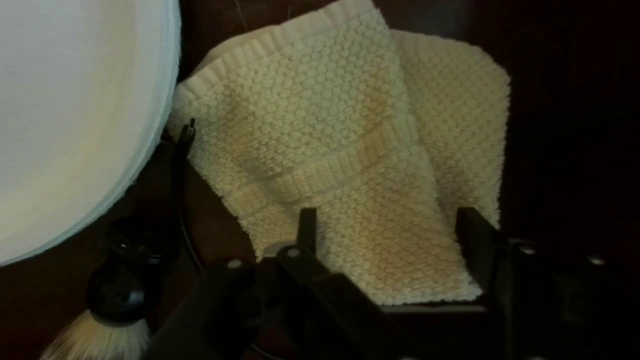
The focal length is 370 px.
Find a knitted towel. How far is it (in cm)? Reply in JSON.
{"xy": [347, 109], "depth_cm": 16.5}
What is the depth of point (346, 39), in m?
0.158
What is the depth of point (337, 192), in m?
0.171
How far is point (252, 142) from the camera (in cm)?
17.3
